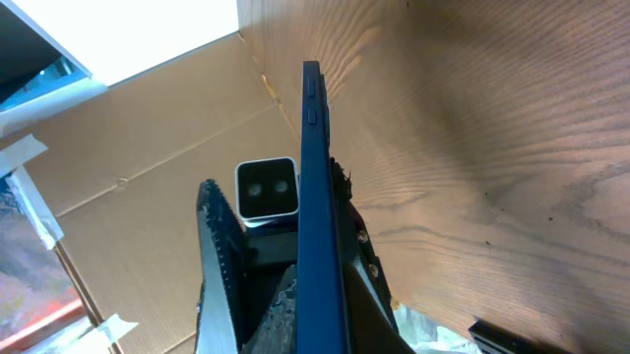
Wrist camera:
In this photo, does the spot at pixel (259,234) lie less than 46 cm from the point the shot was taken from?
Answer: Yes.
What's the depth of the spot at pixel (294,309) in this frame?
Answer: 7 cm, roughly.
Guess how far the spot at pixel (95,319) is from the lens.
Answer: Maybe 67 cm.
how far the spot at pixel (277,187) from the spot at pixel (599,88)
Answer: Straight line: 20 cm.
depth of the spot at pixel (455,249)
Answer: 40 cm, roughly.
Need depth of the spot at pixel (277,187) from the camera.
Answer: The depth is 22 cm.
